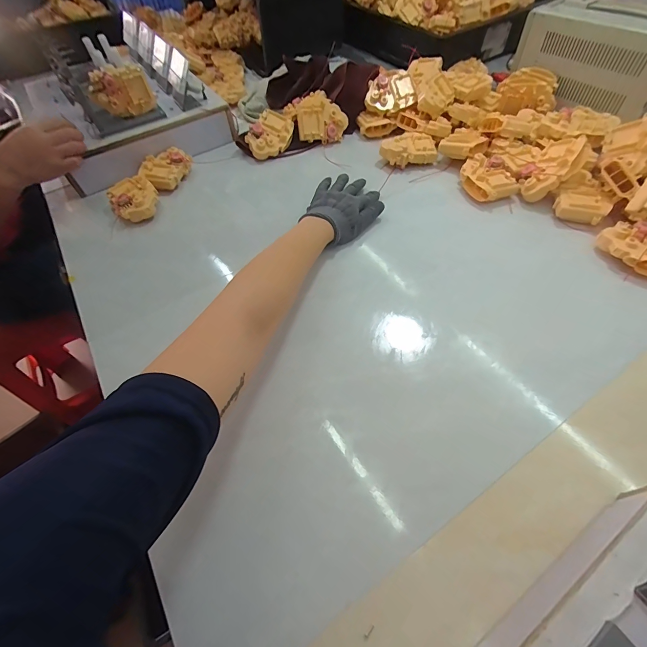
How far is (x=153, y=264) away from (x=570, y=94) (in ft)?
2.644

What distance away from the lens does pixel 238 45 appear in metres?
0.945

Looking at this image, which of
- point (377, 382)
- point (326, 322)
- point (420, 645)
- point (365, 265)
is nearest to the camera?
point (420, 645)

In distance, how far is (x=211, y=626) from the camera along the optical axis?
27.5 centimetres

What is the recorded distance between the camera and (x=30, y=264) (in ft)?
2.173

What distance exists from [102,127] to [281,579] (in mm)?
738

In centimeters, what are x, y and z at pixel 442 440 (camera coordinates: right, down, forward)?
(12.2, 12.0, 34.9)

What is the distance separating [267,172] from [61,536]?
0.628 m

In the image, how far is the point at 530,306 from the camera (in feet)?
1.408

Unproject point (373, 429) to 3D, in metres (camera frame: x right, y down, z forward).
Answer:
(0.052, 0.112, 0.358)

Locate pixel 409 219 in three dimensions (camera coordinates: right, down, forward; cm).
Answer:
(13.9, -16.8, 54.6)

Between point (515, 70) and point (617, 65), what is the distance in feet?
0.548

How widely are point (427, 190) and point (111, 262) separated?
0.528 metres

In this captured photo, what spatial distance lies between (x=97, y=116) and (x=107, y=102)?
3.0cm

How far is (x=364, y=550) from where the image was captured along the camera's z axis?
29.8cm

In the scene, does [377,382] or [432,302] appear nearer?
[377,382]

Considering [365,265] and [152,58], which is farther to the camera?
[152,58]

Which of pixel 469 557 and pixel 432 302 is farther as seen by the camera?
pixel 432 302

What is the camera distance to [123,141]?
59.0 centimetres

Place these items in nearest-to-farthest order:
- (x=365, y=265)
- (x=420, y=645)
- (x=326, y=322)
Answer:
(x=420, y=645), (x=326, y=322), (x=365, y=265)

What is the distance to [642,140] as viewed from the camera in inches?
19.73

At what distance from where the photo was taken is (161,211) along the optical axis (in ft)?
1.870

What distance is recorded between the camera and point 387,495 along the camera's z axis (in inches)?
12.58
